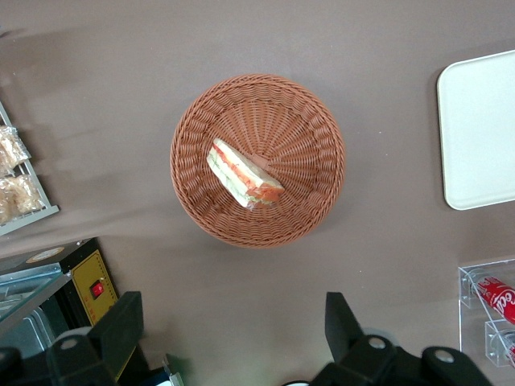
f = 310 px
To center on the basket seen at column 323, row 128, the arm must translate right.
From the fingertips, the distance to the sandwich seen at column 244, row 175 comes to 0.319 metres.
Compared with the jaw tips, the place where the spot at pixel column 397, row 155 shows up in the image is higher.
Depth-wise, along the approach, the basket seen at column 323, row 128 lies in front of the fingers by 0.378 metres.
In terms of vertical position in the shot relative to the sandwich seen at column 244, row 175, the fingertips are further down.
